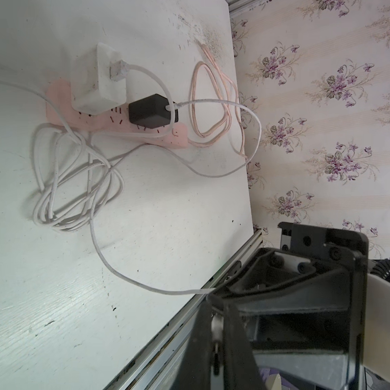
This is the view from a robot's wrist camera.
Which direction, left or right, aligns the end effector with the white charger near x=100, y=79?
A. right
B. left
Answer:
B.
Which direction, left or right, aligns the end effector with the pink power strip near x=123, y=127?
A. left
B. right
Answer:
A.
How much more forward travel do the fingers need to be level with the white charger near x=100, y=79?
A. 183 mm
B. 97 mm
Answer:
A.
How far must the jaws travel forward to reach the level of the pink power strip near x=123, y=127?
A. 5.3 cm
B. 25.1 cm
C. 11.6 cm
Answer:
B.
